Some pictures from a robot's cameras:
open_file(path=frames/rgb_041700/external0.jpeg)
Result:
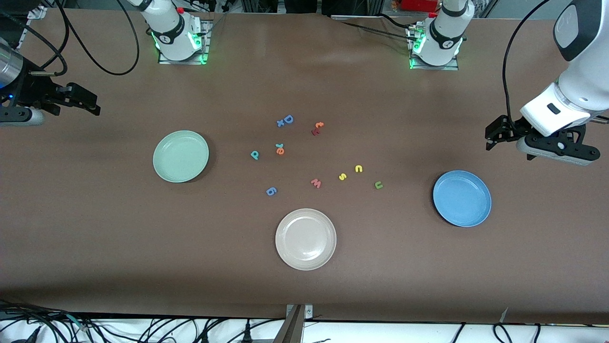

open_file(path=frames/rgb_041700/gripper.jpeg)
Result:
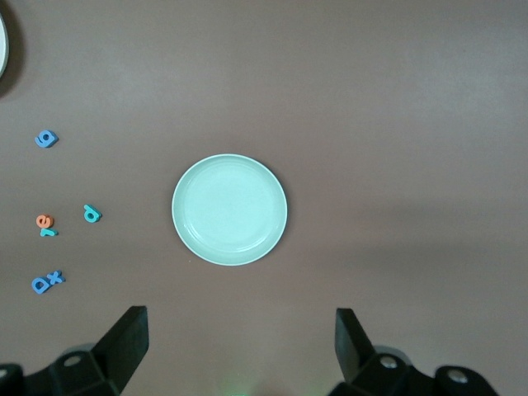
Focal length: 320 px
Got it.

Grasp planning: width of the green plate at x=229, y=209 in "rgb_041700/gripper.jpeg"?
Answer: About 20.1 centimeters.
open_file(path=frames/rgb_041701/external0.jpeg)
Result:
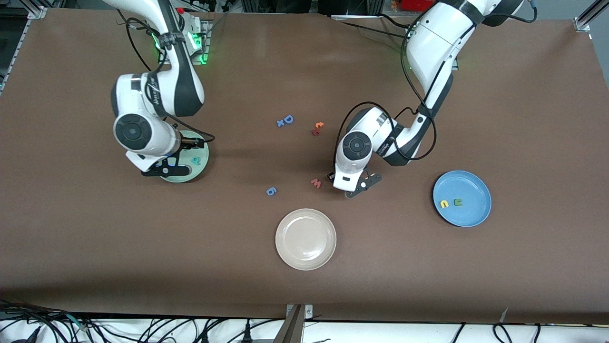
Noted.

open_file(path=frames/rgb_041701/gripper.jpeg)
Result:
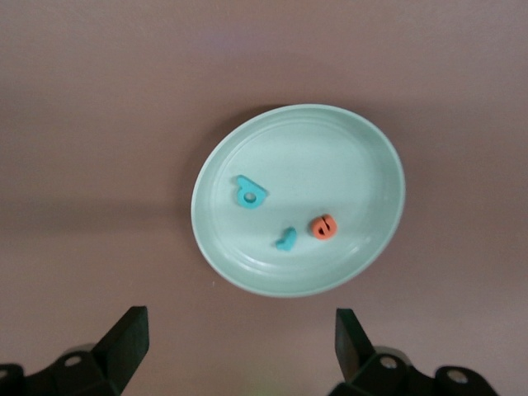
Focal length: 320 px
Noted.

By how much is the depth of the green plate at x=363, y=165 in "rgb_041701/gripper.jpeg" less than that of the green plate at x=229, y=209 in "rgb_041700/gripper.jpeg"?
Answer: 26.8 centimeters.
